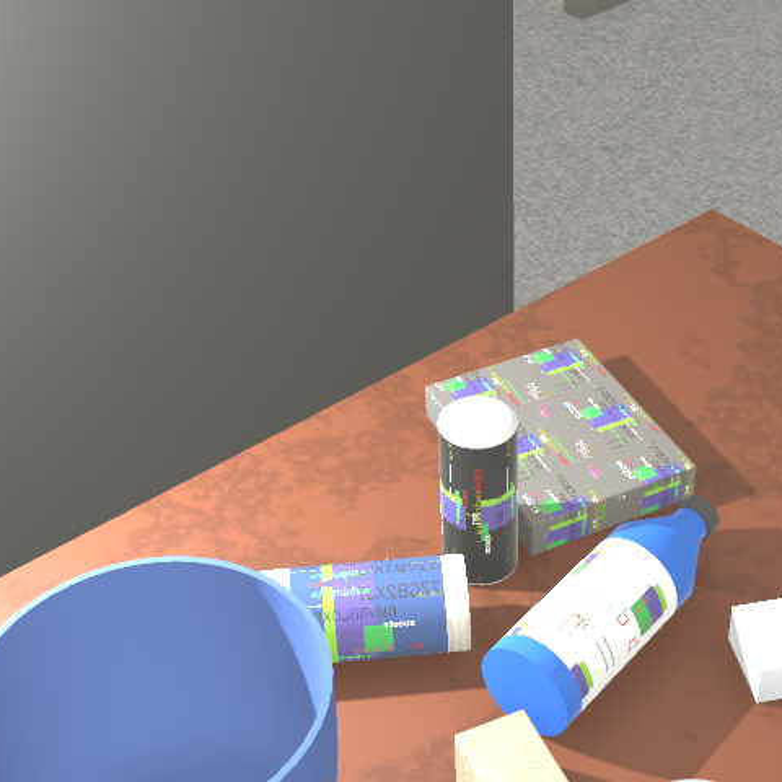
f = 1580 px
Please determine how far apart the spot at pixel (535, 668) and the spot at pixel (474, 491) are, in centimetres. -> 13.7 centimeters.
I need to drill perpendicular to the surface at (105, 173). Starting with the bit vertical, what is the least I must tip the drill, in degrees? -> 90 degrees.
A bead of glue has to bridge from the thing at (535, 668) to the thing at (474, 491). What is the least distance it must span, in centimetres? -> 5.4 centimeters.
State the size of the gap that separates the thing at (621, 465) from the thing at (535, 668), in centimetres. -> 3.4 centimeters.
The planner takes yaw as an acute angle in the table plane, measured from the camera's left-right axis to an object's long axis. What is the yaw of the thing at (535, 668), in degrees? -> 49 degrees.
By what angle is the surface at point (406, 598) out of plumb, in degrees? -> 56 degrees.
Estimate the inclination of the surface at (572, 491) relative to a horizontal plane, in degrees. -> 0 degrees.
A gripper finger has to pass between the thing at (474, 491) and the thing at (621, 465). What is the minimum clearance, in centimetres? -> 0.8 centimeters.
